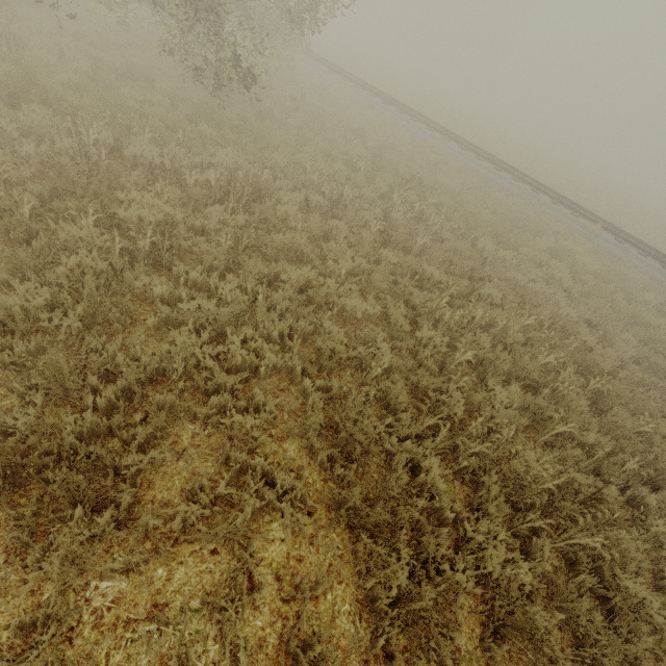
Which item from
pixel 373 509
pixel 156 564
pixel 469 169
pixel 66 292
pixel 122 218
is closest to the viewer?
pixel 156 564

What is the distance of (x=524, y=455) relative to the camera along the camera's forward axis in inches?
176

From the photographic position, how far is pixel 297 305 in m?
5.29

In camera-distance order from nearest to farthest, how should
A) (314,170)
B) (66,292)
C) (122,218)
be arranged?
(66,292) → (122,218) → (314,170)

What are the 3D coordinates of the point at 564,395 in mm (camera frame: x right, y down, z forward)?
(4028, 1095, 5793)

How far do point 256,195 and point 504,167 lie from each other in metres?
15.1

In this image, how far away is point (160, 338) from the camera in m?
4.39

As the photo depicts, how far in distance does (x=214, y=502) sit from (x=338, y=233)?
595cm

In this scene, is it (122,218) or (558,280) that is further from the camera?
(558,280)

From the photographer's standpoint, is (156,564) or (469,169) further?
(469,169)

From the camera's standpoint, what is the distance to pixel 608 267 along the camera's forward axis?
1262 cm

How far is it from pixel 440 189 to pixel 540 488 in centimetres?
1016

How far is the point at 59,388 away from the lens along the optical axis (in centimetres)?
337

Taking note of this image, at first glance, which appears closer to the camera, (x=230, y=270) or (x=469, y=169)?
(x=230, y=270)

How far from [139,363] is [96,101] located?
7.21m

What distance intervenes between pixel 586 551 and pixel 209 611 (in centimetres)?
412

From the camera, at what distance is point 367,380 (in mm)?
4914

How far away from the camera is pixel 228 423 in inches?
142

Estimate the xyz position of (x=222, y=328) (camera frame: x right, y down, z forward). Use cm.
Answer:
(-153, -6, 461)

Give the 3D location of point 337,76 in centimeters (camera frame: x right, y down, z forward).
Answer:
(28, -1554, 2017)

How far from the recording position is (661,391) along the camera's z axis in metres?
7.50

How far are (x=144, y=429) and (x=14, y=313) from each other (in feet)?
6.25
